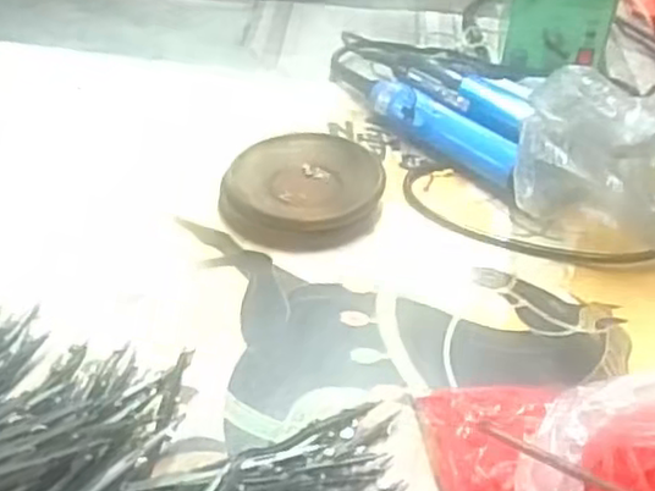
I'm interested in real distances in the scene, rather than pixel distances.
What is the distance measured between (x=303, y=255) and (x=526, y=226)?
176 millimetres

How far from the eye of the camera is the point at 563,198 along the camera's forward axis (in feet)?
1.803

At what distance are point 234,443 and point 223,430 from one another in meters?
0.011

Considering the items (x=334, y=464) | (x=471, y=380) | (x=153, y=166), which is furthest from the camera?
(x=153, y=166)

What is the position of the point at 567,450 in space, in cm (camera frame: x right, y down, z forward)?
(10.8, 9.2, 37.1)

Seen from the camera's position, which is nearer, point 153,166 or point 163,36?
point 153,166

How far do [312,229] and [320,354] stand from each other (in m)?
0.118

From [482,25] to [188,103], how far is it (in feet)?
1.117

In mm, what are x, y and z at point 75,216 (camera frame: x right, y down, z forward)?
(-184, -21, 595)

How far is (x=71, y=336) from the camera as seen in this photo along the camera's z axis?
1.635ft

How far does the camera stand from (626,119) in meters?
0.569

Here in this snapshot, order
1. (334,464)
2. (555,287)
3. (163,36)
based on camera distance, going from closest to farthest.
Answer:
(334,464) → (555,287) → (163,36)

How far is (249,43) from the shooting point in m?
0.840

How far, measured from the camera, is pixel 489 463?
414 millimetres

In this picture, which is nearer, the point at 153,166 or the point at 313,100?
the point at 153,166

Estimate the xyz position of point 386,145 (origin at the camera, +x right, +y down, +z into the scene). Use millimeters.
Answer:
(50, -84, 695)

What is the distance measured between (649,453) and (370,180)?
0.277 meters

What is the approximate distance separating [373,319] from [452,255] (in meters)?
0.089

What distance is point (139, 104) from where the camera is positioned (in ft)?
2.399

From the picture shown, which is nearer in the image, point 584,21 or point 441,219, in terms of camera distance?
point 441,219

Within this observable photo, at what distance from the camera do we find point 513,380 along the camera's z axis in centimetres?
49.9

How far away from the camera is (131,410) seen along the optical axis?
1.417ft

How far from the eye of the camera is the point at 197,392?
48.0cm
